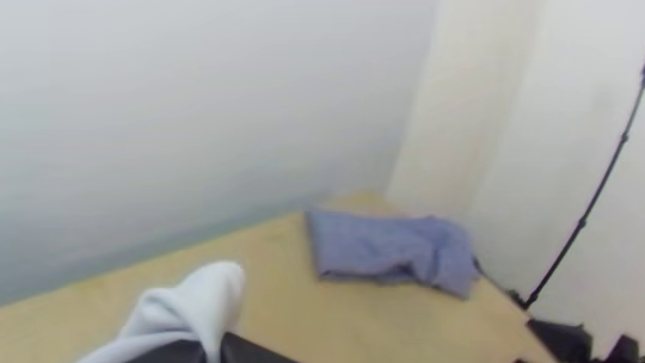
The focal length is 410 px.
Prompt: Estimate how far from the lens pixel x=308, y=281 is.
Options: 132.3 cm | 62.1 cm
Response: 62.1 cm

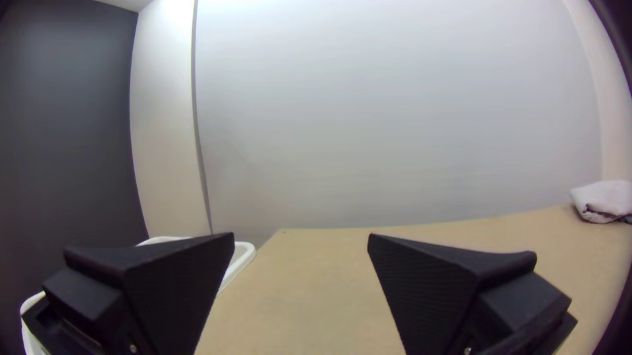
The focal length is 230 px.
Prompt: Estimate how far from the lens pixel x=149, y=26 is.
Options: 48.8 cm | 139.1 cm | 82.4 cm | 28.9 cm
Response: 82.4 cm

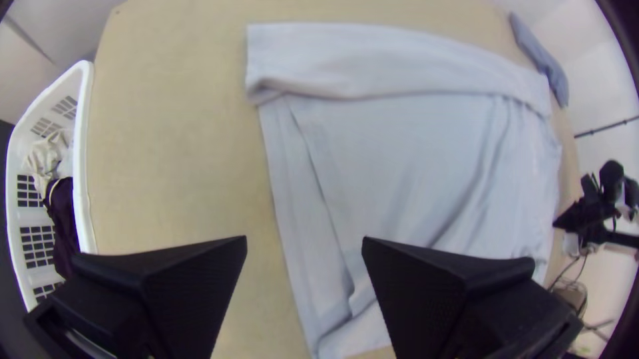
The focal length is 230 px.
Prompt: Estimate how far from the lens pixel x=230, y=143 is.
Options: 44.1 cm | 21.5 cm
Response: 21.5 cm

